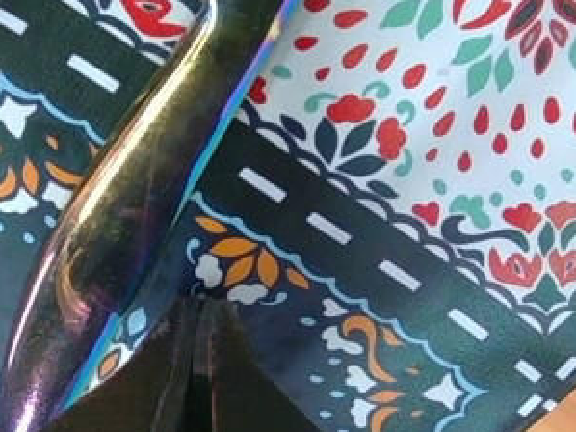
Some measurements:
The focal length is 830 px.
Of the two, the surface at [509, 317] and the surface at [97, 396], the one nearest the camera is the surface at [97, 396].
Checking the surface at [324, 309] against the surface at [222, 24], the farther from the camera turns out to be the surface at [324, 309].
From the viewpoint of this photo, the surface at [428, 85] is 5.2 in away.
